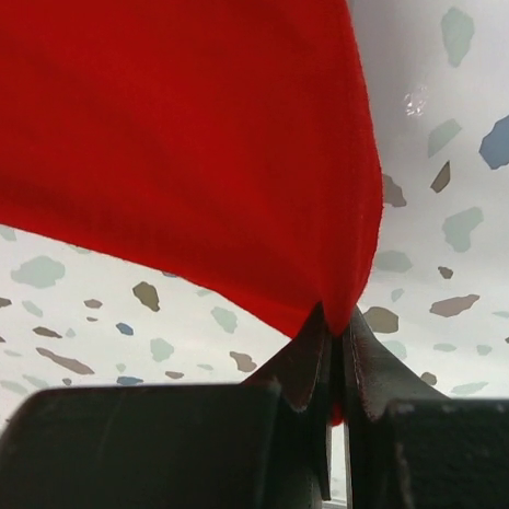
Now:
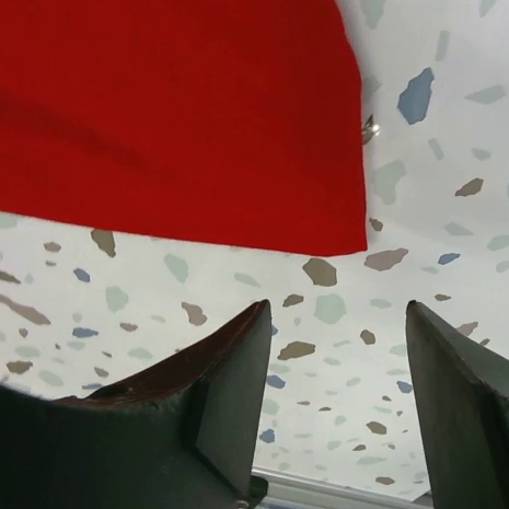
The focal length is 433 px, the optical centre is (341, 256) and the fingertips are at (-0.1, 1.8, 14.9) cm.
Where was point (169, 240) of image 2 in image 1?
[216, 294]
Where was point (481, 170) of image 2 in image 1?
out of view
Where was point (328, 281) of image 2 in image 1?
[389, 328]
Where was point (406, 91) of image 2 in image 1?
[491, 134]
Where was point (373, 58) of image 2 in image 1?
[453, 101]
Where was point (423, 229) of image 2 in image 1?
[498, 275]
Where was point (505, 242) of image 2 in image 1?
out of view
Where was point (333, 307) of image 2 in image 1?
[393, 351]
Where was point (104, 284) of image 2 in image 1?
[148, 336]
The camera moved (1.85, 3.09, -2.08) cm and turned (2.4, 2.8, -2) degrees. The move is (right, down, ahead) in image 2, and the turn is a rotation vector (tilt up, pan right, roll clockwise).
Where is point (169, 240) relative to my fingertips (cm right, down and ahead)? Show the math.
Same point in image 1: (216, 294)
Lens distortion: small
Corrected for the turn = (216, 294) rotated by (-2.4, -2.8, 2) degrees = (191, 308)
Shift in y = 308 - 240 = 68 px
Pixels from centre = 308 - 256 = 52 px
Depth = (focal length × move down - pixels from centre × move ahead) / shift = (433 × 3.09 - 52 × (-2.08)) / 68 = (1337.97 - (-108.16)) / 68 = 1446.13 / 68 = 21.3 cm
Right of the camera = (x - centre x) × depth / focal length = (169 - 341) × 21.3 / 433 = -8.5 cm
Down from the camera = (y - centre y) × depth / focal length = (240 - 256) × 21.3 / 433 = -0.8 cm
Offset = (right, down, depth) - fingertips = (-8.5, -0.8, 21.3) - (-0.1, 1.8, 14.9) = (-8.4, -2.6, 6.4) cm
Between the fingers? no
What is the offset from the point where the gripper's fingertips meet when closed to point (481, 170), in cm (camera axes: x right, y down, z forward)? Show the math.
Same point in image 1: out of view, so can't triangulate
Depth ≈ 18.7 cm
Right of the camera = (x - centre x) × depth / focal length = (481 - 341) × 18.7 / 433 = 6.0 cm
Down from the camera = (y - centre y) × depth / focal length = (170 - 256) × 18.7 / 433 = -3.7 cm
Offset = (right, down, depth) - fingertips = (6.0, -3.7, 18.7) - (-0.1, 1.8, 14.9) = (6.1, -5.5, 3.8) cm
Between the fingers? no
